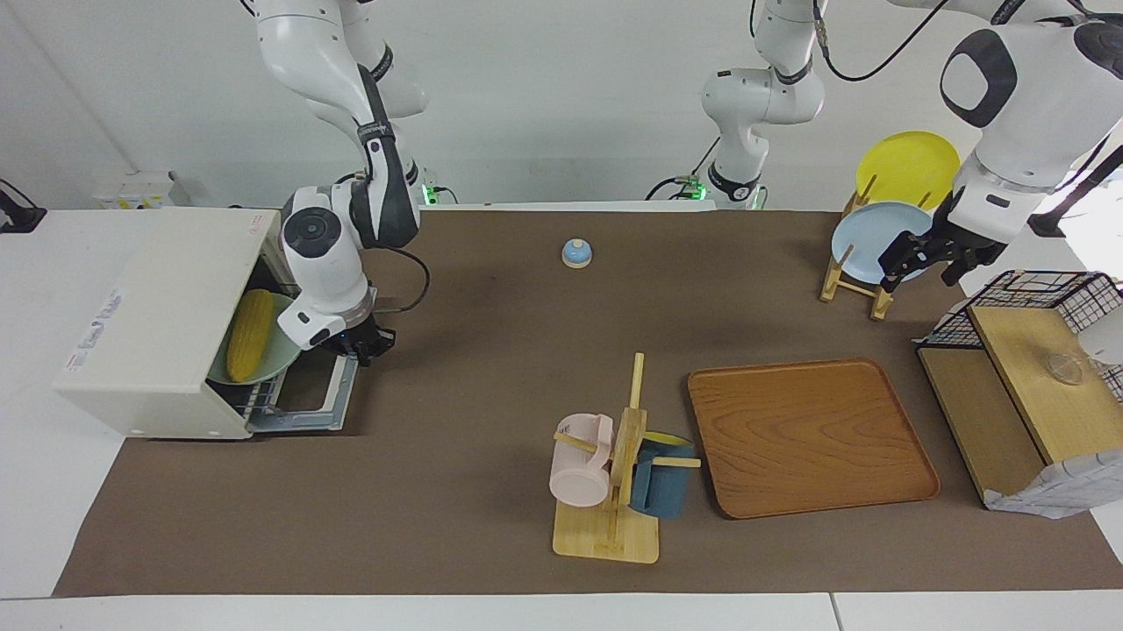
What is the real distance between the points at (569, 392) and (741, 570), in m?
0.390
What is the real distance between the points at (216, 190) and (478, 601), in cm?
182.0
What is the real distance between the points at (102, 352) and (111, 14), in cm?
121.0
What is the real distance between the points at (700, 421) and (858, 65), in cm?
137.2
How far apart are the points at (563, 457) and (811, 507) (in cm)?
43.7
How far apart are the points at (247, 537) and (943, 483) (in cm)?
110.8
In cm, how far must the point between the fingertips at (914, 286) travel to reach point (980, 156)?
21.7
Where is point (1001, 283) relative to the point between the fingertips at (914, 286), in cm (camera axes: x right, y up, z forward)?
21.6, 1.1, 11.6
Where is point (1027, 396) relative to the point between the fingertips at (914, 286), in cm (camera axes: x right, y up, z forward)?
20.7, -16.3, 5.6
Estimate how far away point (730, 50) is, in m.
1.593
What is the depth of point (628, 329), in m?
1.060
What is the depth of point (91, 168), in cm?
183.3
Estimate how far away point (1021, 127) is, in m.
0.536
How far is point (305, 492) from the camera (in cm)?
86.5
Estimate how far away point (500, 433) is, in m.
0.927
